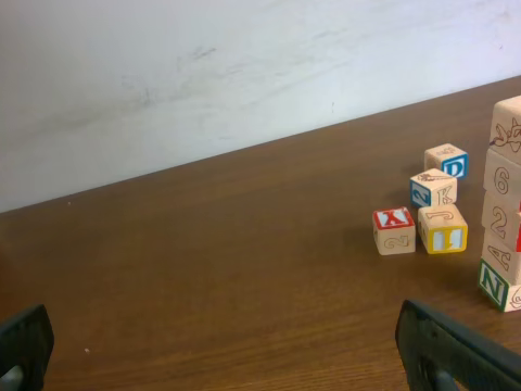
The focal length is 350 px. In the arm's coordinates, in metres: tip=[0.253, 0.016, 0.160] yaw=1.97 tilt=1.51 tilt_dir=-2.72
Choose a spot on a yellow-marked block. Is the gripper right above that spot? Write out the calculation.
Yellow-marked block: at (443, 229)
Going straight down, the gripper lands: below the picture
Error right in the picture ≈ 0.150 m
Error up in the picture ≈ 0.179 m
Picture right, in the arm's axes = (cos(yaw), sin(yaw)) = (cos(1.97), sin(1.97)) = (-0.389, 0.921)
Picture up, in the arm's axes = (-sin(yaw), cos(yaw)) = (-0.921, -0.389)
Move = error right * picture right + error up * picture up = 0.150 * (-0.389, 0.921) + 0.179 * (-0.921, -0.389) = (-0.223, 0.069) m
Target = tip + move = (0.253, 0.016) + (-0.223, 0.069) = (0.030, 0.085) m
Distance to move = sqrt((-0.223)^2 + 0.069^2) = 0.233 m
Lined up (within 0.02 m)? 0.233 >= 0.02, so no
